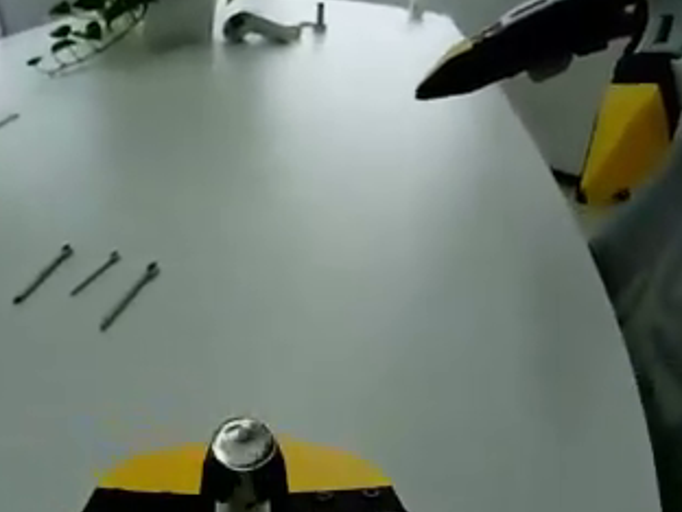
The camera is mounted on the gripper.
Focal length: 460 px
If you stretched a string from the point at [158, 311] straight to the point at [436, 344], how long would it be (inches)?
5.4
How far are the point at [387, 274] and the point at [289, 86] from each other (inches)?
14.5
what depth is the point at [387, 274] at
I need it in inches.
10.3
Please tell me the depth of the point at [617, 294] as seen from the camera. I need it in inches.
11.7
